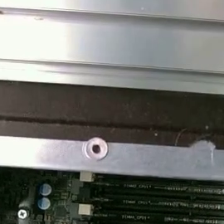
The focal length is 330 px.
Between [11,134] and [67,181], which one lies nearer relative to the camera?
[11,134]

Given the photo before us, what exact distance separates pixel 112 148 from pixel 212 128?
2.2 centimetres

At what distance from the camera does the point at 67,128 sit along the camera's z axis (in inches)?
2.78

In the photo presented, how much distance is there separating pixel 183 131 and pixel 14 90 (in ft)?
0.122

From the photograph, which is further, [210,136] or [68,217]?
[68,217]

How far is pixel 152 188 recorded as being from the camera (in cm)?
21.4

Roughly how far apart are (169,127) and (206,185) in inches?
6.27

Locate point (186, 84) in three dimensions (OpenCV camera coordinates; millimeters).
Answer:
(57, -21, 257)

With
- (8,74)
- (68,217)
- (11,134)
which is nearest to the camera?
(11,134)

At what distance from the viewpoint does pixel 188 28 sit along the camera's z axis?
0.260 metres

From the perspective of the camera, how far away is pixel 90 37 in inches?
10.19

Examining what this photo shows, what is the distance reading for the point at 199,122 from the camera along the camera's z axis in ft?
0.231

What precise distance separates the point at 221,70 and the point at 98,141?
210 mm

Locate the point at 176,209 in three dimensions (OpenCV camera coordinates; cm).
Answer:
(4.2, 6.4, 21.2)

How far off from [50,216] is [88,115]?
15.9 centimetres

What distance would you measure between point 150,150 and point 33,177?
0.527 ft

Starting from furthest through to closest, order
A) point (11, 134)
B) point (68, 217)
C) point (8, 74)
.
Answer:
point (8, 74) > point (68, 217) > point (11, 134)

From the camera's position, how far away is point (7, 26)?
0.847ft

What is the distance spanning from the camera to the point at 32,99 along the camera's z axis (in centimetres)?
7.0

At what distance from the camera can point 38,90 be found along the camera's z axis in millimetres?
71

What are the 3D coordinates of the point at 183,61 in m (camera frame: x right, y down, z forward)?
(0.055, -0.038, 0.258)

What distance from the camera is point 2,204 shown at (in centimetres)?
21.1

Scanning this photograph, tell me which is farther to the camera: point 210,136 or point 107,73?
point 107,73
